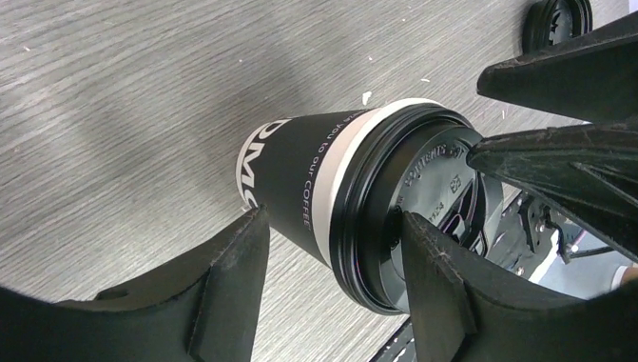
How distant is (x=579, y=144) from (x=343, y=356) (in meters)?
0.247

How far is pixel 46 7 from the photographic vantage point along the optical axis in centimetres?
17.7

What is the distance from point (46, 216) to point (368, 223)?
0.148 meters

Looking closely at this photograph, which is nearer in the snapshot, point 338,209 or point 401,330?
point 338,209

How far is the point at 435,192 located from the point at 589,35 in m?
0.082

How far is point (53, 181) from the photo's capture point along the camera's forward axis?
0.621 ft

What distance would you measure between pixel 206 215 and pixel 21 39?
0.380ft

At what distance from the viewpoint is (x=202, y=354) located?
3.14 inches

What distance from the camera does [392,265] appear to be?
0.476 feet

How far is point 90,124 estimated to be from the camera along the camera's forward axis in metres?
0.194

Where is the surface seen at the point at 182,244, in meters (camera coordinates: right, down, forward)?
(-0.074, 0.034, 0.229)

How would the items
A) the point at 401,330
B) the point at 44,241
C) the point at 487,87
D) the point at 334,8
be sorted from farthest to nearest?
the point at 401,330 → the point at 334,8 → the point at 44,241 → the point at 487,87

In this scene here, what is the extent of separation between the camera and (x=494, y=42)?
0.371 meters

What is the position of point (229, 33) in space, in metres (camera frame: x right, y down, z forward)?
(-0.049, -0.081, 0.225)

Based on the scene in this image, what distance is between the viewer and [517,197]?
1.427 ft

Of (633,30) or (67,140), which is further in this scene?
(67,140)

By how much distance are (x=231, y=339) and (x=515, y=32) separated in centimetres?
40.5

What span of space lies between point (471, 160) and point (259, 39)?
0.144 meters

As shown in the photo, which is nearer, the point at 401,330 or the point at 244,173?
the point at 244,173

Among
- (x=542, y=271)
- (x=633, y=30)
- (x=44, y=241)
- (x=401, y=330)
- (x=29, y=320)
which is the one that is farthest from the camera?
(x=542, y=271)

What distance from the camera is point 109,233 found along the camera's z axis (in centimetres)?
20.6

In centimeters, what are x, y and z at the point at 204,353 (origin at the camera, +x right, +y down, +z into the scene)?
(-2.2, 3.3, 8.1)

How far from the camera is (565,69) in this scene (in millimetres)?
152
